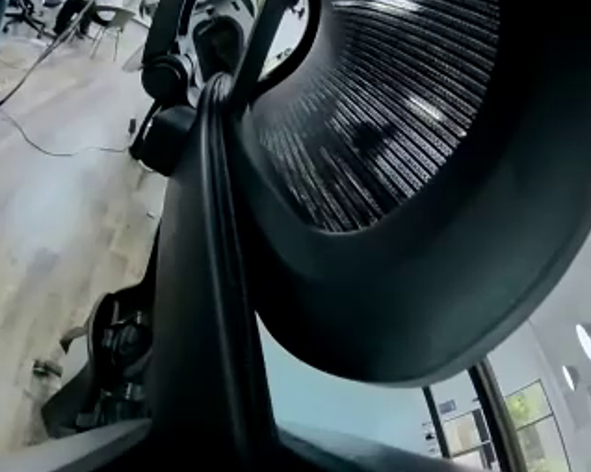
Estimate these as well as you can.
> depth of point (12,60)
Roughly 1796 mm from the viewpoint.
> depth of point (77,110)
Roughly 2018 mm from the viewpoint.
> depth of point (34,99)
Roughly 1698 mm from the viewpoint.
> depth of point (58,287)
Roughly 989 mm from the viewpoint.
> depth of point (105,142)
Roughly 1992 mm from the viewpoint.
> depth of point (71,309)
Roughly 974 mm from the viewpoint.
